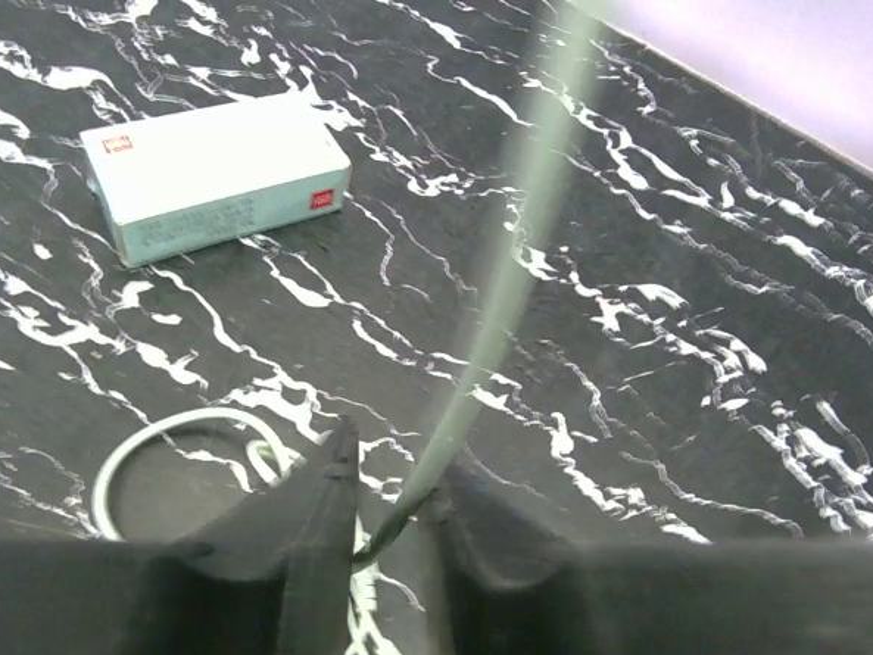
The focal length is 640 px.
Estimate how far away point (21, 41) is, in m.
0.358
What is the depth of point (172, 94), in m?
0.359
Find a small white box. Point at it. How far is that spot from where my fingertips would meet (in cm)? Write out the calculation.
Where the fingertips would meet: at (384, 435), depth ≈ 14.9 cm
Small white box: at (209, 175), depth ≈ 29.2 cm
Forward = object depth − fingertip depth = 29.2 − 14.9 = 14.3 cm
Right of the fingertips ≈ -8.3 cm
Down from the fingertips ≈ -10.2 cm
Distance = √(forward² + right² + down²) = √(14.3² + (-8.3)² + (-10.2)²) = 19.4 cm
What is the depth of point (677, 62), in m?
0.473
